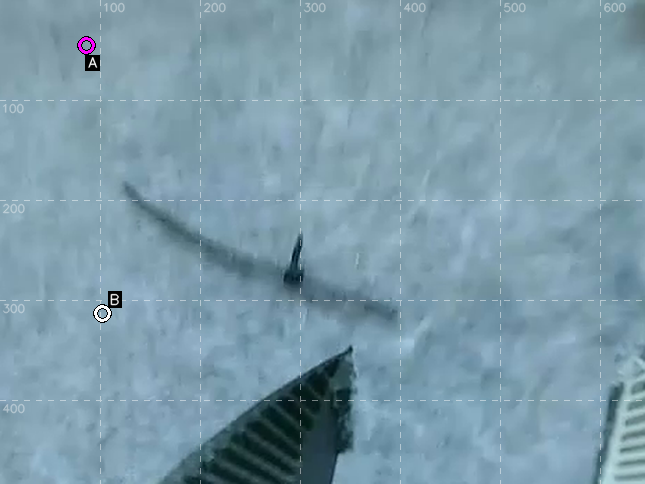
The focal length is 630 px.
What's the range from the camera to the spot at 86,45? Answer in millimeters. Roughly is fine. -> 248
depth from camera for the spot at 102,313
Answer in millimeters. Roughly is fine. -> 220
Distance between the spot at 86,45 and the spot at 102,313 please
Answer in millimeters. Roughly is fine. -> 103
